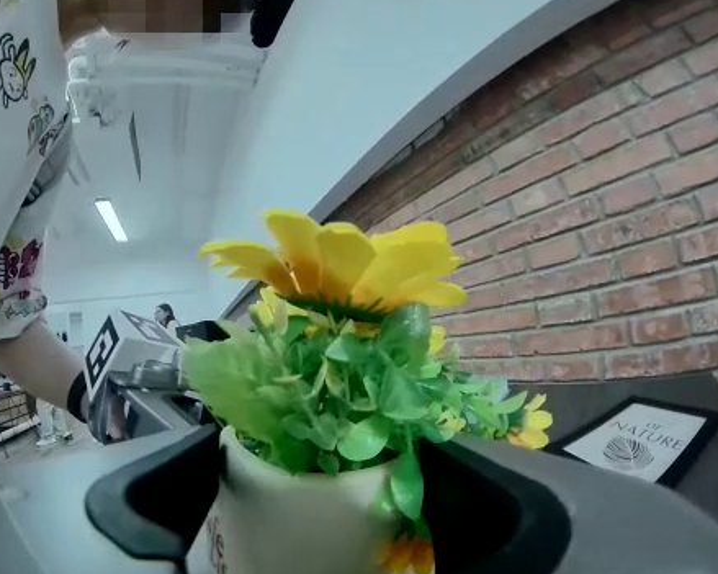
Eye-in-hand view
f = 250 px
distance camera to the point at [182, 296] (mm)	3517
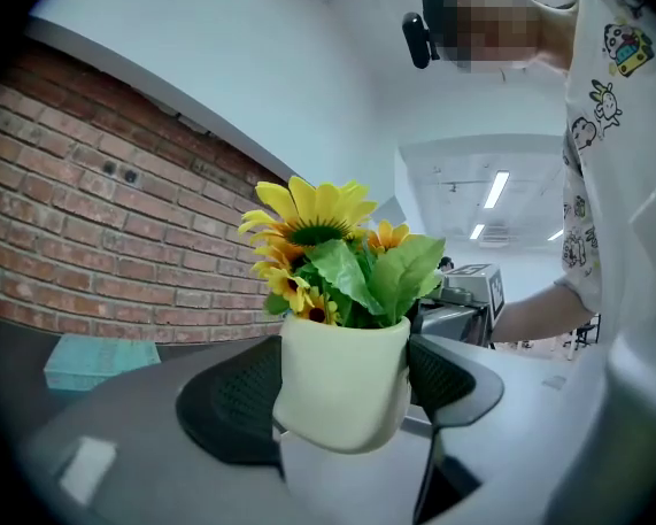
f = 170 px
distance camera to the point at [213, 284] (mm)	520
